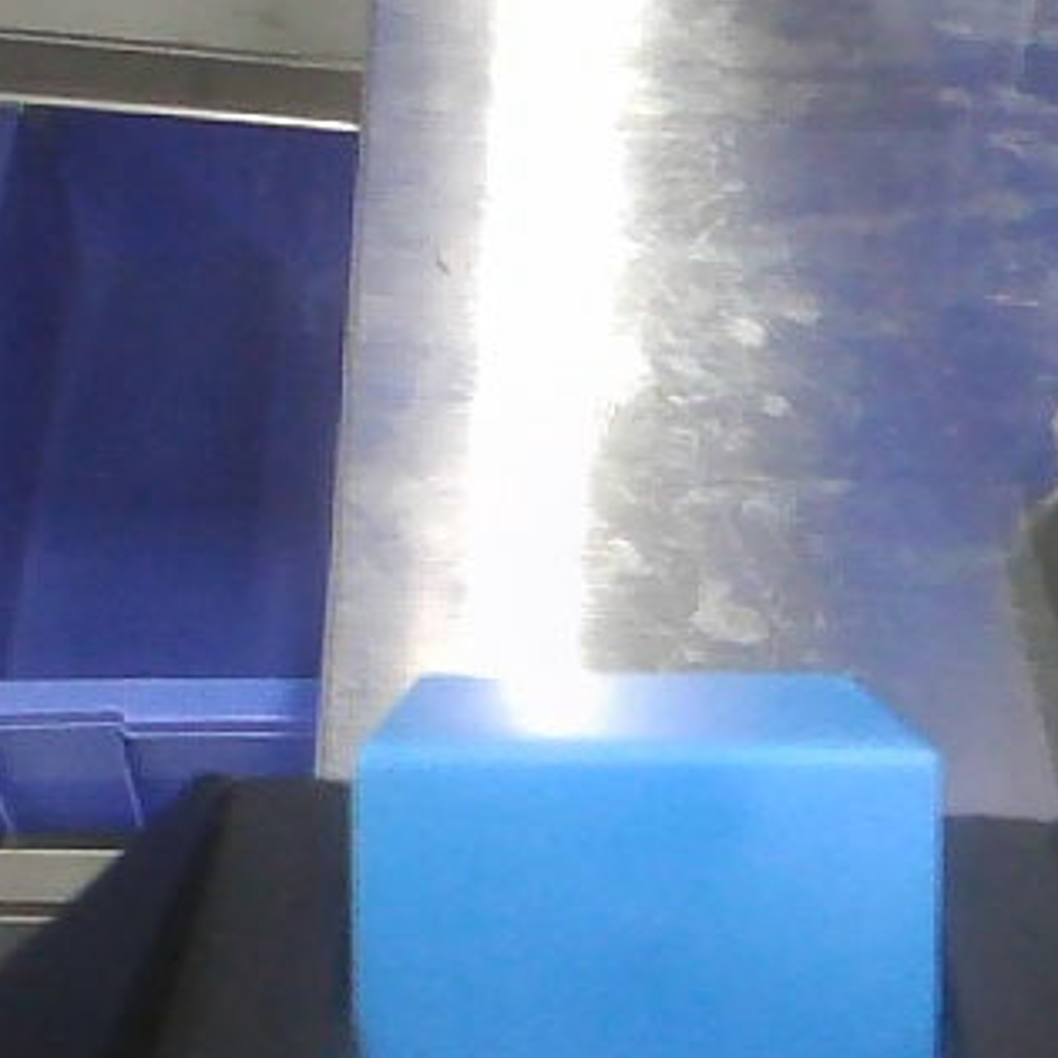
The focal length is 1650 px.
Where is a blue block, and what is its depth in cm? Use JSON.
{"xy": [653, 891], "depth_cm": 9.3}
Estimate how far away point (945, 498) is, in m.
0.349
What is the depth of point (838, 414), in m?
0.363
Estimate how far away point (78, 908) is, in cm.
9.7
